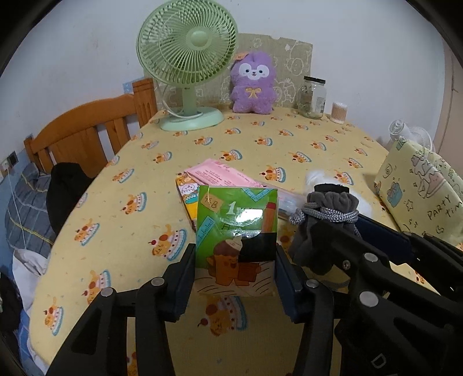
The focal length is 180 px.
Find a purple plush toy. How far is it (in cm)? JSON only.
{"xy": [253, 75], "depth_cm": 42.1}
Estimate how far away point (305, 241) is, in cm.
10.5
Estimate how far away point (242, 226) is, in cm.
10.7
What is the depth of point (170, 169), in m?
0.255
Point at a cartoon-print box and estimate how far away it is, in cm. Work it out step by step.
Pixel: (237, 219)
Edge pixels: (233, 293), (238, 187)
Apparent size = √((238 − 233)² + (293 − 187)²) = 106 px
Real size ≈ 6.7 cm
Distance = focal length × real size ÷ apparent size = 180 × 6.7 ÷ 106 = 11.4 cm
